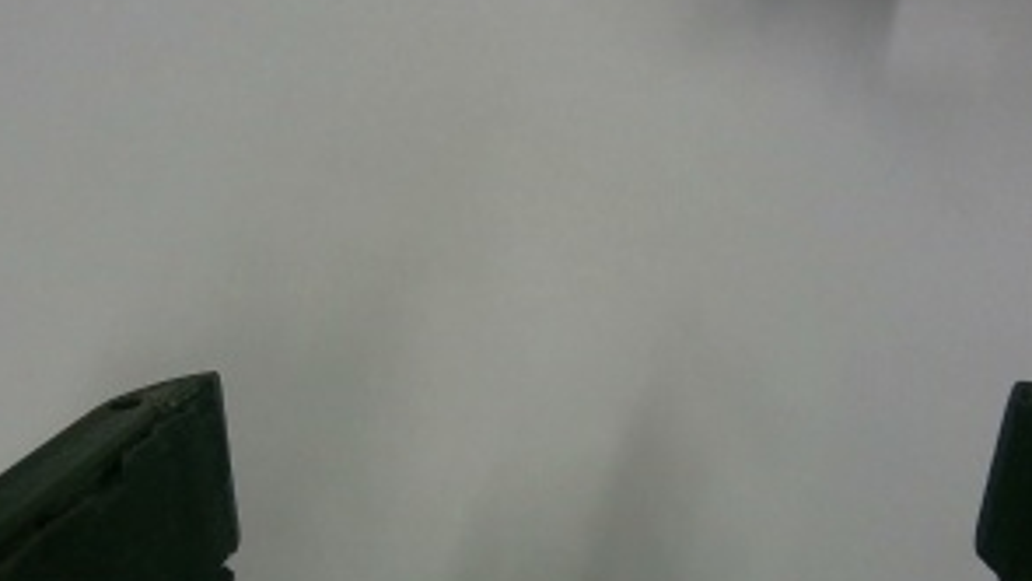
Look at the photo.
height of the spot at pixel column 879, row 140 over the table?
0 mm

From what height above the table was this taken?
161 mm

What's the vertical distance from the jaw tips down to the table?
57 mm

